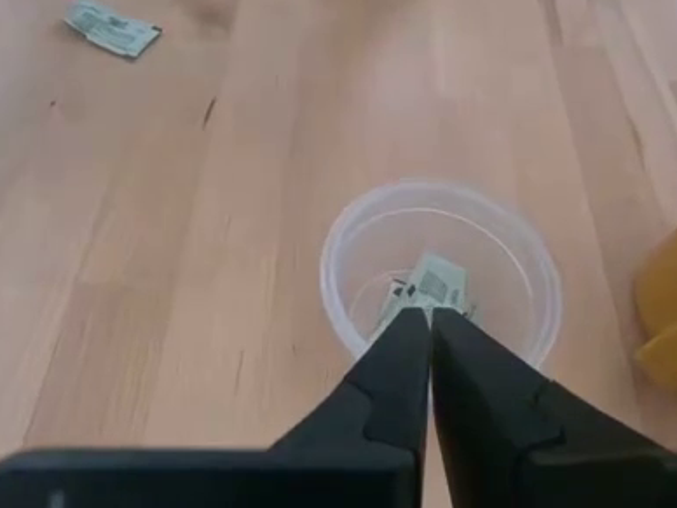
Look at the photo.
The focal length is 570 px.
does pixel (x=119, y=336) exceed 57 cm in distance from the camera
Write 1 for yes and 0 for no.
0
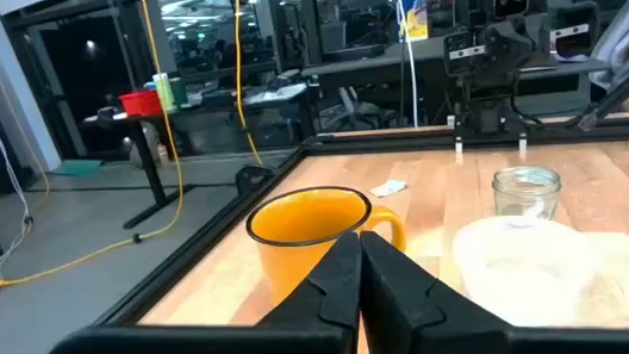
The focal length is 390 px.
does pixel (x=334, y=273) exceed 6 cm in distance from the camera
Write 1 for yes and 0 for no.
1
